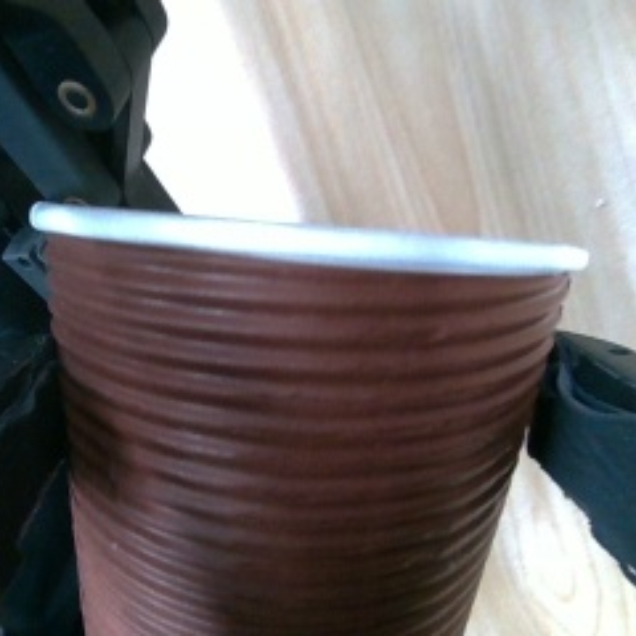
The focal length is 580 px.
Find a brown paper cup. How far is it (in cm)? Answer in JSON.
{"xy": [303, 364], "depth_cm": 6.1}
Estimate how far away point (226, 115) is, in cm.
21.1
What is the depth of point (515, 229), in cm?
17.4
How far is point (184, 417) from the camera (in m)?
0.065
